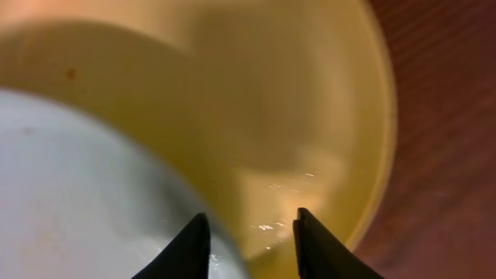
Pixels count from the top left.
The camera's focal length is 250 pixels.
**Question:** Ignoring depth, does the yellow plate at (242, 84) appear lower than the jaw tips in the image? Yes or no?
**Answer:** No.

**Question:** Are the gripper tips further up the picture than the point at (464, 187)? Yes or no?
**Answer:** No.

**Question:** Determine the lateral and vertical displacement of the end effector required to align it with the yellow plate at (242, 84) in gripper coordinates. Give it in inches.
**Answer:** It's 0.1 inches to the left and 1.8 inches up in the gripper's frame.

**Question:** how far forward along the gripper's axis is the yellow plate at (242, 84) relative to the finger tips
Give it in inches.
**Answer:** Something like 1.7 inches.

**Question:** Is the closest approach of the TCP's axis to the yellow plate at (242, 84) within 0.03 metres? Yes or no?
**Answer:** No

